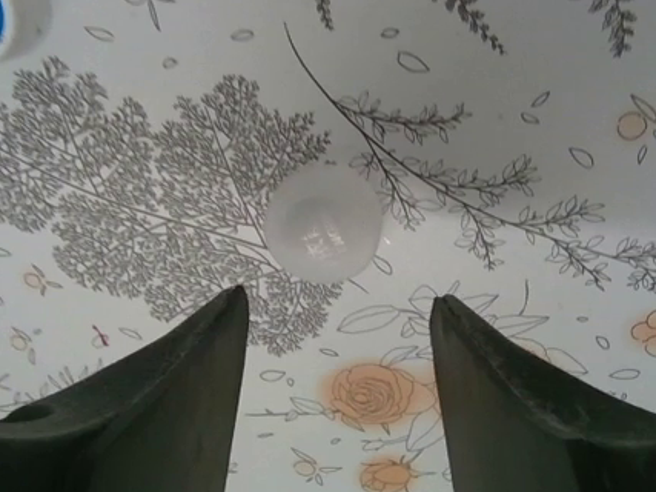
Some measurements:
lens-to-point at (165, 249) distance = 19 cm
the point at (131, 462) observed depth = 7 cm
the point at (220, 163) distance from viewpoint = 17 cm
distance camera to the point at (45, 77) = 16 cm
d(the point at (203, 36), the point at (220, 163)) = 3 cm
depth reading for the point at (423, 56) = 15 cm
viewer distance to the point at (203, 36) = 15 cm
viewer distance to the point at (575, 220) = 17 cm
